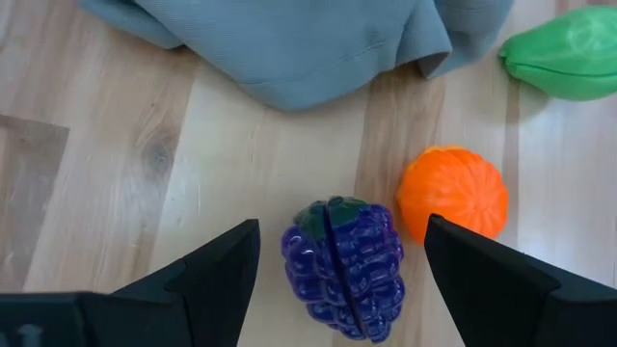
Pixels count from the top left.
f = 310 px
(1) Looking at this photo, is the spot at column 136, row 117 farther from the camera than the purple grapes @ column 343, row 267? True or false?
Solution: True
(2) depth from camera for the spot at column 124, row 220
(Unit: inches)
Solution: 5.2 inches
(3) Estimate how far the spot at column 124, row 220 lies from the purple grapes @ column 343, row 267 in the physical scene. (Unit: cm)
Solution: 9.5 centimetres
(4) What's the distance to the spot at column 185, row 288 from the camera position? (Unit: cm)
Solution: 6.0 centimetres
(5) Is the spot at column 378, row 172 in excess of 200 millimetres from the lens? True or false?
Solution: False
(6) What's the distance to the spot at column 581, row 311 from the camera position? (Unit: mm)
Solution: 50 millimetres
